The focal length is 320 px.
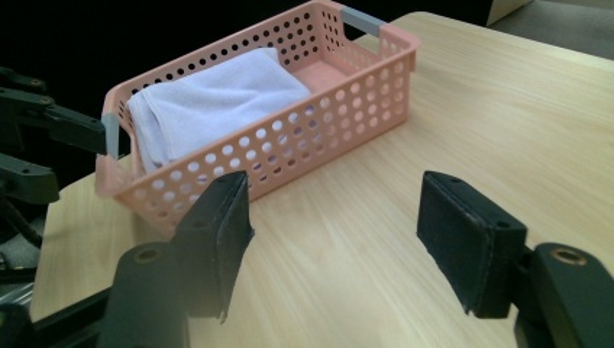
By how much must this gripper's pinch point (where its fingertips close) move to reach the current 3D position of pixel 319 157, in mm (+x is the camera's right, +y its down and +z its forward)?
(3, -22, 192)

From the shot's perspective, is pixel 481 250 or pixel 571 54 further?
pixel 571 54

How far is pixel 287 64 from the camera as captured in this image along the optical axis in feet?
1.462

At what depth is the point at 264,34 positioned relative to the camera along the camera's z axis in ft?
1.360

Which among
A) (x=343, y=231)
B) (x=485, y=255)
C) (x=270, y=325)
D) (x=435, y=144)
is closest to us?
(x=485, y=255)

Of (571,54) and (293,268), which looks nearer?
(293,268)

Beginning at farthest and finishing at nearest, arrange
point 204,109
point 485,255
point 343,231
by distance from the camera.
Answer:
point 204,109 > point 343,231 > point 485,255

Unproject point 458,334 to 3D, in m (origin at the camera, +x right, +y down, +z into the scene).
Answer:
(0.091, 0.097, 0.188)

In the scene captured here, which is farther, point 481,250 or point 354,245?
point 354,245

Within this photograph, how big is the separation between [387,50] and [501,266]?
0.944 feet

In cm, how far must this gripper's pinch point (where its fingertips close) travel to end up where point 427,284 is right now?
14.2

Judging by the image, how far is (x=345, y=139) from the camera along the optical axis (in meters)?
0.306

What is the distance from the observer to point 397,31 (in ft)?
0.975

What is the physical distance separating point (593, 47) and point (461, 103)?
1.445 metres

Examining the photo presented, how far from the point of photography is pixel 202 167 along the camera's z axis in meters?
0.254

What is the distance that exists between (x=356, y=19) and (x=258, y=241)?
26.3cm

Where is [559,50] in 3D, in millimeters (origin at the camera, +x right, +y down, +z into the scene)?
(282, -138, 348)

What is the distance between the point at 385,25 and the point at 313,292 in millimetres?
259

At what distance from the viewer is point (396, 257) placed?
0.231m

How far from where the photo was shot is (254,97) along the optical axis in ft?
1.223

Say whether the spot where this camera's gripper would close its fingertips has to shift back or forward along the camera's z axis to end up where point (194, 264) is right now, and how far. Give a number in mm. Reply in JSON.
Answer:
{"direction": "back", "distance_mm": 44}

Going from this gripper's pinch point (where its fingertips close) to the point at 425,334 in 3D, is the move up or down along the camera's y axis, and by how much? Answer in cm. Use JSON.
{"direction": "down", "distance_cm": 9.2}

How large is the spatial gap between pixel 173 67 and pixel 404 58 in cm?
27.6

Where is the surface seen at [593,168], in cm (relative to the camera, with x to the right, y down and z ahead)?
(22.0, -0.4, 24.0)

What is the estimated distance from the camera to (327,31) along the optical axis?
417 millimetres

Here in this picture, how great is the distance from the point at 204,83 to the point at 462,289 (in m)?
0.370

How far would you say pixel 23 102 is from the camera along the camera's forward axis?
0.685 feet
